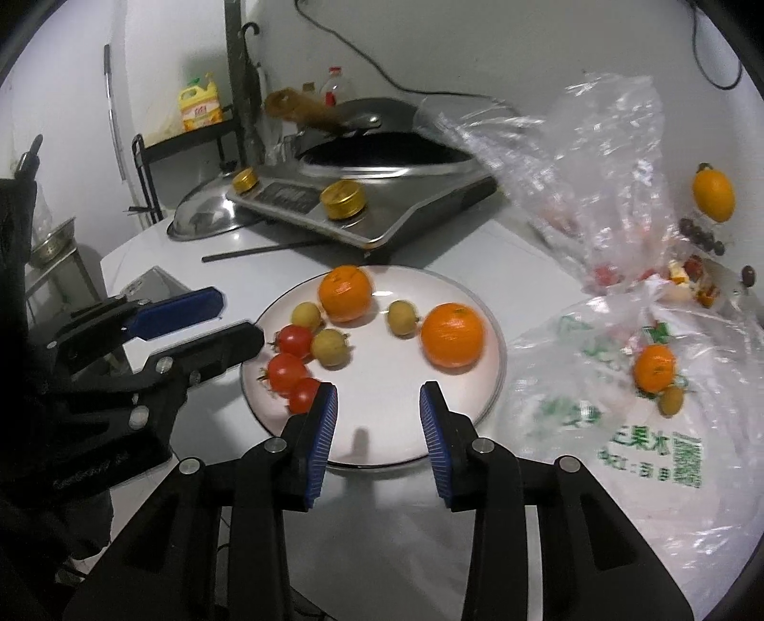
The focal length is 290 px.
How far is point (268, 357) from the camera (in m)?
0.200
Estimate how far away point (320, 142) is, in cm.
41.3
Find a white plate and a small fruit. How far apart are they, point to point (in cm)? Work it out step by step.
White plate: pixel (377, 430), depth ≈ 16.7 cm
Small fruit: pixel (401, 313), depth ≈ 21.5 cm
Offset in the image plane ≈ 7.2 cm
Depth offset = 21.5 − 16.7 = 4.8 cm
Straight-line distance = √(offset in the image plane² + depth offset²) = √(7.2² + 4.8²) = 8.7 cm
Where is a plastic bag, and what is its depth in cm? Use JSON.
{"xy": [582, 171], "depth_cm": 23.5}
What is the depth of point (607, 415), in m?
0.158
